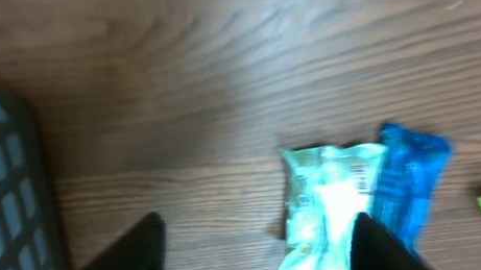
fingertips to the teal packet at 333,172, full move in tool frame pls right 6.4 cm; down 8.7 cm; forward 14.7 cm
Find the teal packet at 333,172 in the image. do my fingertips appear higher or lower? lower
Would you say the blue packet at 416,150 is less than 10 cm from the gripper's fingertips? no
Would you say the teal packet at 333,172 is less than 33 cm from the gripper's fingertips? yes
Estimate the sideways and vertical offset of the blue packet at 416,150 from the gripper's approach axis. right 13.6 cm; down 7.9 cm
